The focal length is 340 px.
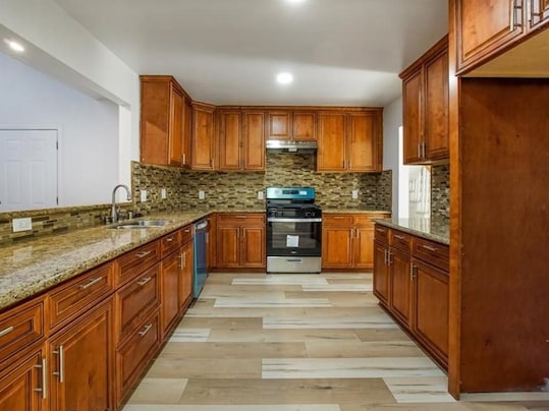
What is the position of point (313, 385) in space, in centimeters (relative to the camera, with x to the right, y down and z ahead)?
(23, 106, 199)

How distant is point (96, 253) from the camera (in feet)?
4.80

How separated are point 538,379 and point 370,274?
2.74 m

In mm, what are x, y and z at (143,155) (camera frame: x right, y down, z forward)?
(-1353, -519, 3538)

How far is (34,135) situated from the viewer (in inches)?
158

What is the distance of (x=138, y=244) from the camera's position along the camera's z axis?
1814 mm

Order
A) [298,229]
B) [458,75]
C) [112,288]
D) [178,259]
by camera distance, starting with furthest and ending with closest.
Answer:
[298,229]
[178,259]
[458,75]
[112,288]

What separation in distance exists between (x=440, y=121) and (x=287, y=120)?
254cm

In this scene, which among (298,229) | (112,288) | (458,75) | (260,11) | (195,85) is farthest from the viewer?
(298,229)

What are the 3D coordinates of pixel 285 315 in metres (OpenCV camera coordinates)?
(0.10, 1.01, 3.09)

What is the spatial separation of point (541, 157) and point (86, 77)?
9.94 ft

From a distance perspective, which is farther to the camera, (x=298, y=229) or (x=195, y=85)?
(x=298, y=229)

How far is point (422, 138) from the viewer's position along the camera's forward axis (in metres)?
2.85

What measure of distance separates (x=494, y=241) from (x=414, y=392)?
38.0 inches

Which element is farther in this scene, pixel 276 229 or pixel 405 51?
pixel 276 229

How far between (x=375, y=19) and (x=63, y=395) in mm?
2664

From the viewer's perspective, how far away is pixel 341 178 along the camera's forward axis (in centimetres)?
520

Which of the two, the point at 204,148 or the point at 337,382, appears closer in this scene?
the point at 337,382

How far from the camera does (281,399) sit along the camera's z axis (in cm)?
186

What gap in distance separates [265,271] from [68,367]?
3534 mm

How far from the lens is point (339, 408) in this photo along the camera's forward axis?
5.83 feet

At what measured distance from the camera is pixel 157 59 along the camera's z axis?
3.09 meters

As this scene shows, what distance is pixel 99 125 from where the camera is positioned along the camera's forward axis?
13.1 feet
